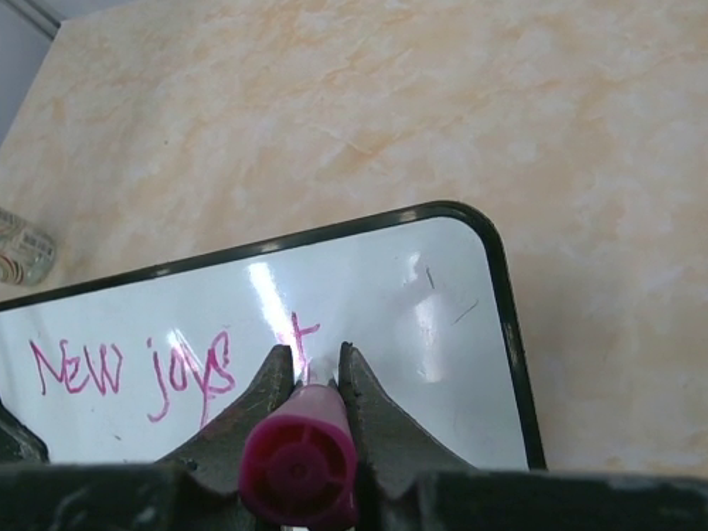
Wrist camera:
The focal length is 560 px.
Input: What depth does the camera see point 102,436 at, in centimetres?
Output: 28.5 centimetres.
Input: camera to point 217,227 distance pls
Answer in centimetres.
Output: 45.9 centimetres.
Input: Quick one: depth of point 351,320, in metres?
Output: 0.214 metres.
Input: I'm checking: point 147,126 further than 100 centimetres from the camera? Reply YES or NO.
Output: NO.
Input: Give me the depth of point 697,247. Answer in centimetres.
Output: 28.7 centimetres.
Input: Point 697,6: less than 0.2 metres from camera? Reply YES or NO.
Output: NO.
